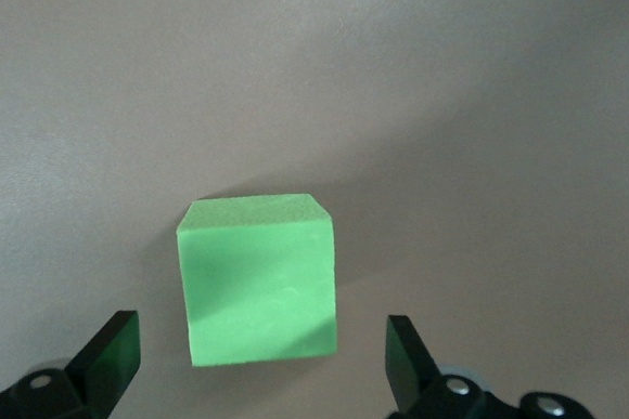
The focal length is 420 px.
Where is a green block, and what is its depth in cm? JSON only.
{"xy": [256, 253], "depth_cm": 16.0}
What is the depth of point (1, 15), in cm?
19.4
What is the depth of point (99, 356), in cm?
11.8
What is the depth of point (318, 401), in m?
0.243
